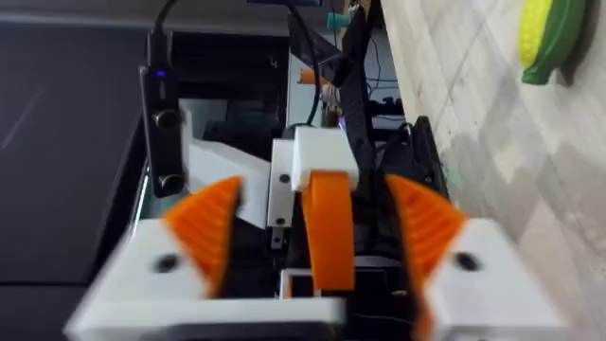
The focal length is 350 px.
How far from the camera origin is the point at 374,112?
0.930m

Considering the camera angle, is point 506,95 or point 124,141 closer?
point 506,95

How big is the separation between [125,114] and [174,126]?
2.987 metres

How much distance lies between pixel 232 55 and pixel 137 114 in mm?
1064

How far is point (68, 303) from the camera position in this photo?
1858 mm

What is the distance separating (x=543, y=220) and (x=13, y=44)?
160.88 inches

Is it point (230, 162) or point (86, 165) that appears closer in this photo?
point (230, 162)

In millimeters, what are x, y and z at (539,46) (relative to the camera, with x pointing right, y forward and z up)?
(140, 208, 72)

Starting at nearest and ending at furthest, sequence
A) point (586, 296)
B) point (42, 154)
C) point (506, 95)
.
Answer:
point (586, 296), point (506, 95), point (42, 154)

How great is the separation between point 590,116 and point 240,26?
138.75 inches

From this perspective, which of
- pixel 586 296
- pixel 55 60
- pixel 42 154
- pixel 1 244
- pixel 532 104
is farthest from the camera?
pixel 55 60

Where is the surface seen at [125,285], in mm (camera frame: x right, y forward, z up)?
(-56, 107, -37)

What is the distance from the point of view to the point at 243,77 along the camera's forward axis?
334.7 centimetres

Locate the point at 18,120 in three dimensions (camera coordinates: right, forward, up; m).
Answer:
(-2.266, 2.714, 0.353)

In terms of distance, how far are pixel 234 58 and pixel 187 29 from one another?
509 millimetres

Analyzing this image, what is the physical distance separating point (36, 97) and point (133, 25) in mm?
1066

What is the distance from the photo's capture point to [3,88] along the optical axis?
111.64 inches

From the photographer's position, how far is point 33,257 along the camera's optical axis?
2.203 meters

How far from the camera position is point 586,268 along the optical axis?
20.7 centimetres

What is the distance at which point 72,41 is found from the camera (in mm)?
3137

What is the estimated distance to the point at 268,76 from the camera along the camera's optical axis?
3371mm

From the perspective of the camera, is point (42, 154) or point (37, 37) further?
point (37, 37)

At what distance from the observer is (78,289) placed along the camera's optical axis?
6.237 ft
